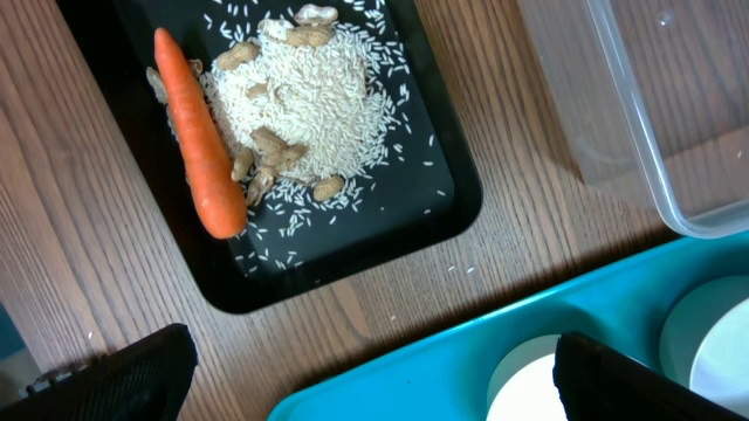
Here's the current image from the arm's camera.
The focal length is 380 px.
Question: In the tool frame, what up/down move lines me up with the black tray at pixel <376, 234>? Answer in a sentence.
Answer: The up/down move of the end effector in its own frame that lines it up with the black tray at pixel <376, 234> is 2.4 in down.

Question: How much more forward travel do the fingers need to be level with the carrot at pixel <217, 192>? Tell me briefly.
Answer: 5.9 in in the pointing direction.

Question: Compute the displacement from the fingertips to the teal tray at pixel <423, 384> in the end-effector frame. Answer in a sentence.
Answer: I'd say 1.4 in right, 6.7 in down and 5.0 in forward.

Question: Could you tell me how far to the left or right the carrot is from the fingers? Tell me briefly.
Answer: Estimate: 3.9 in left.

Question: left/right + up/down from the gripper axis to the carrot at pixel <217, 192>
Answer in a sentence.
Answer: To line the gripper up with the carrot at pixel <217, 192> in its own frame, it should move 3.9 in left and 0.9 in down.

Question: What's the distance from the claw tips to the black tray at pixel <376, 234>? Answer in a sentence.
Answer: It's 6.8 in.

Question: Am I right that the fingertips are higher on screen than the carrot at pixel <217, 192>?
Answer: No.

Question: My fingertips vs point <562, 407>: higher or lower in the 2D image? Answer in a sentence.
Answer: In the 2D image, the fingertips appear higher than point <562, 407>.

